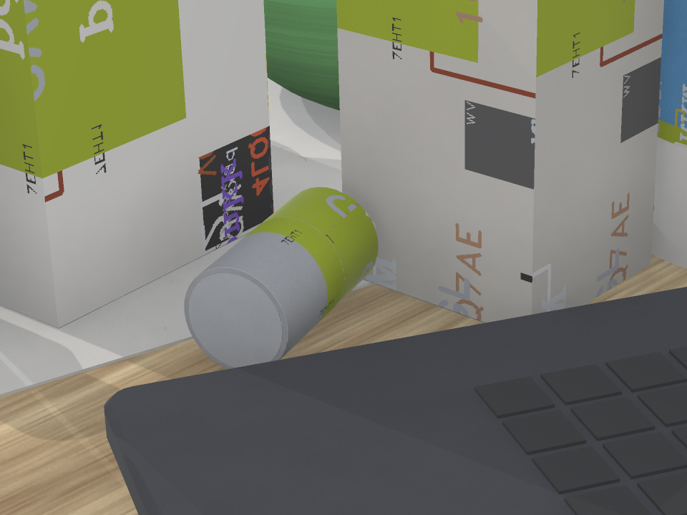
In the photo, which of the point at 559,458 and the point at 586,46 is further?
the point at 586,46

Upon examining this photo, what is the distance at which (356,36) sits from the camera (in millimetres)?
531

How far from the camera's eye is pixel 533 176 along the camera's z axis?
1.654 ft

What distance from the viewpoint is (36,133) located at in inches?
20.24

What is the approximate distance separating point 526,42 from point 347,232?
0.08m

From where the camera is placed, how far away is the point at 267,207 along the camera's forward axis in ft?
1.98

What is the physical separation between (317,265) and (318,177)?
12.7 cm

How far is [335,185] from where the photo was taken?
63.4 centimetres

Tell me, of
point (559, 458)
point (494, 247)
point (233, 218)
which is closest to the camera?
point (559, 458)

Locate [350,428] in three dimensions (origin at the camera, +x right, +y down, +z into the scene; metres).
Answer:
(0.002, 0.044, 0.463)

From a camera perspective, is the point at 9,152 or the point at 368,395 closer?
the point at 368,395

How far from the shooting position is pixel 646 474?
0.44 m

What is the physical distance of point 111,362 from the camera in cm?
52.3

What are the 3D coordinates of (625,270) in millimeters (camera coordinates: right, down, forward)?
(86, 4, 557)

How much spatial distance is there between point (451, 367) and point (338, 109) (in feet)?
0.74

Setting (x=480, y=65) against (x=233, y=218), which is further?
(x=233, y=218)

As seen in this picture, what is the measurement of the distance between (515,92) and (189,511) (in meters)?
0.15

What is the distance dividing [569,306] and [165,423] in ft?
0.45

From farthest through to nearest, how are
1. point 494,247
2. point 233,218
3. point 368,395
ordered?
point 233,218, point 494,247, point 368,395

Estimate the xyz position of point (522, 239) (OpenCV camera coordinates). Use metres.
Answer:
(0.051, -0.005, 0.515)

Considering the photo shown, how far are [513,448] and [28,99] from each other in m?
0.17

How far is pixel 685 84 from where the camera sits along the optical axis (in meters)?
0.54

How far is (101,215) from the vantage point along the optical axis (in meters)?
0.54
